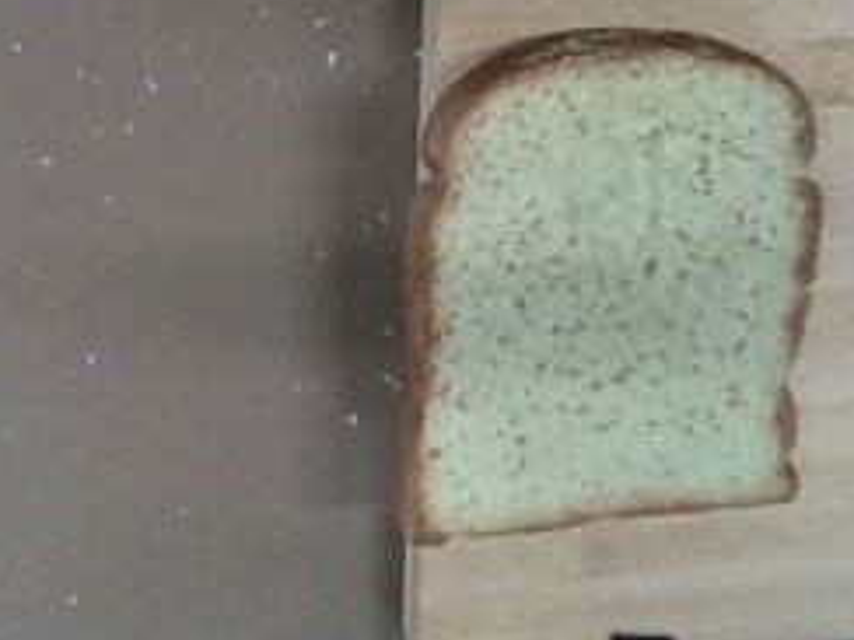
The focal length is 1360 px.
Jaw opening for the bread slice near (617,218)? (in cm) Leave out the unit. 11
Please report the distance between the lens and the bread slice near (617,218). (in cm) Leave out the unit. 35
